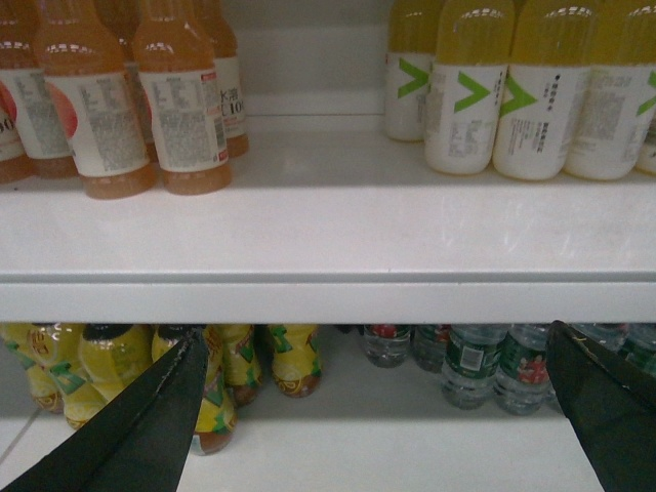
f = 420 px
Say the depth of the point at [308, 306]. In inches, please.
10.8
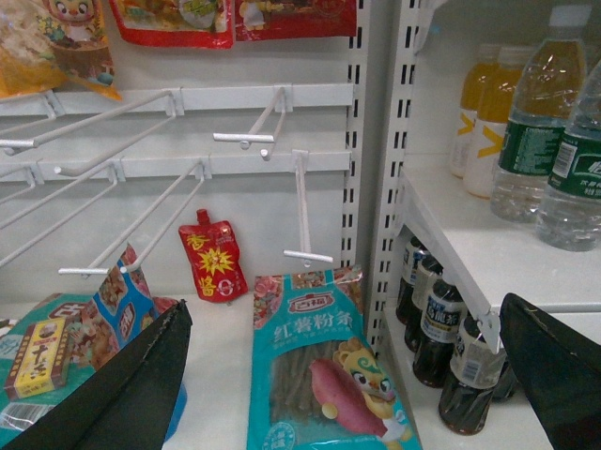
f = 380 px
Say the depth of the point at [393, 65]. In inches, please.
21.1
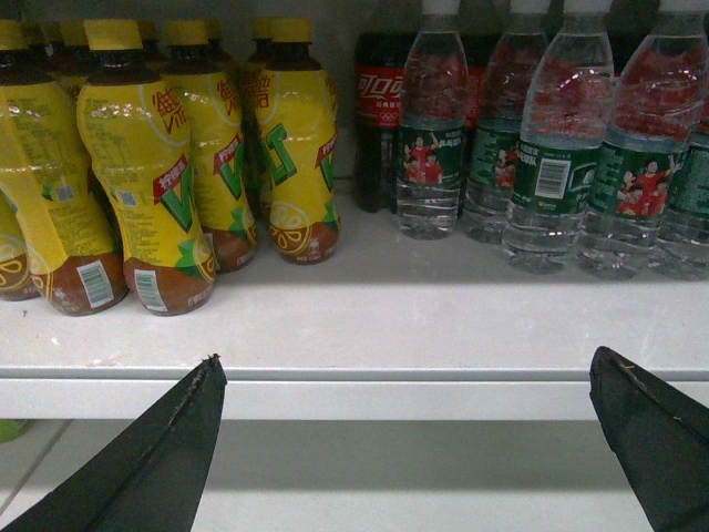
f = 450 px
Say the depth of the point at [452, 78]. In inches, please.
15.4
